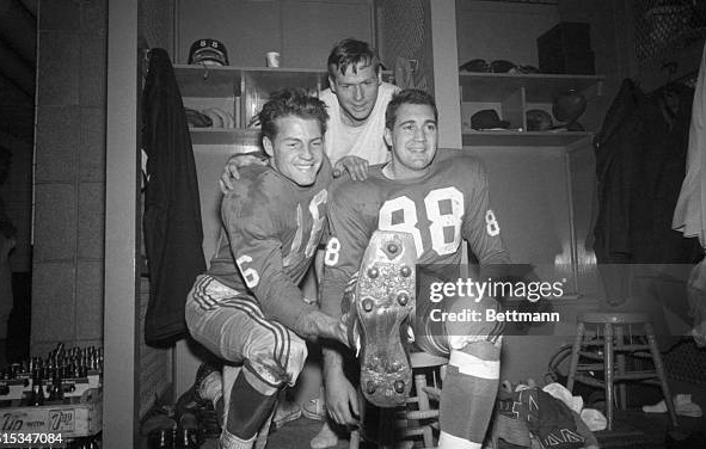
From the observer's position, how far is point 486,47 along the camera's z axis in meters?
3.60

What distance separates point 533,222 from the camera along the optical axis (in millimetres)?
3418

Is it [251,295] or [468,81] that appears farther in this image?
[468,81]

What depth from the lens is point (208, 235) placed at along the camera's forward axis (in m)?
3.02

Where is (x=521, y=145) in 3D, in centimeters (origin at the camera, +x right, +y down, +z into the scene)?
(121, -57, 343)

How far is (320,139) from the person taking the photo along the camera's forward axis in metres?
1.56

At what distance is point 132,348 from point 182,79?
182 cm

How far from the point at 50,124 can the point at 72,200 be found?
0.45 metres

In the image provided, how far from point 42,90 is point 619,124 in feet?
10.8

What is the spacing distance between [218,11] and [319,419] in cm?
269

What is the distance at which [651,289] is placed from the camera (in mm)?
2582

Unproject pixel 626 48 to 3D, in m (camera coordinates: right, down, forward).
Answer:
(1.74, -1.12, 3.03)

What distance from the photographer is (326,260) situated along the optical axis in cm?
149

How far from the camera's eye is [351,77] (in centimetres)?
188

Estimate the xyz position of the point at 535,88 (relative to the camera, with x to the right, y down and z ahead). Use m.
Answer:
(1.27, -0.94, 3.30)

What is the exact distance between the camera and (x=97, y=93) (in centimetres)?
274

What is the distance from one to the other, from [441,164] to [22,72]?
14.9 feet

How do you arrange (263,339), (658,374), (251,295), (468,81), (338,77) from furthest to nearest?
(468,81) → (658,374) → (338,77) → (251,295) → (263,339)

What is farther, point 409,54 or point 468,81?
point 468,81

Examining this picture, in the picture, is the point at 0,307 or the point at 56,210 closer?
the point at 56,210

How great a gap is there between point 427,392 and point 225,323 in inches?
30.9

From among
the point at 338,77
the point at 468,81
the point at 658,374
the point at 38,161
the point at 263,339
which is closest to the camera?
the point at 263,339

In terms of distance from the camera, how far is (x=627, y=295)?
2636mm
